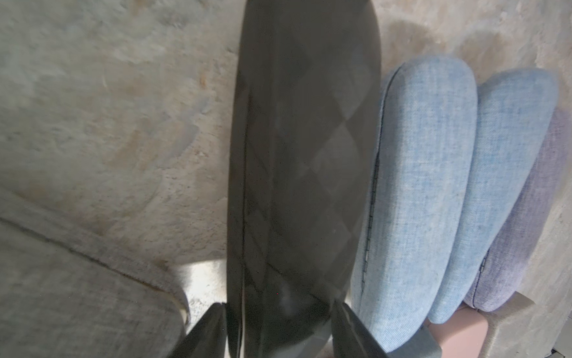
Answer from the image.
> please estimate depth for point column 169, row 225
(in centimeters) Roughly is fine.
The depth of point column 169, row 225 is 10 centimeters.
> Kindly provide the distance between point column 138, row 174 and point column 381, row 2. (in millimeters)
Measured in 3D, the distance from point column 138, row 174 to point column 381, row 2 is 135 millimeters.
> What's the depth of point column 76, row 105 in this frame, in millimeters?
From where the picture was taken, point column 76, row 105 is about 75 millimeters away.
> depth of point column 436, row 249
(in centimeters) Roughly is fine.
In this image, the depth of point column 436, row 249 is roughly 12 centimeters.
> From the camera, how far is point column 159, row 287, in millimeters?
In camera coordinates, point column 159, row 287 has a depth of 80 millimeters.
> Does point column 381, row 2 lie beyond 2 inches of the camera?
Yes.
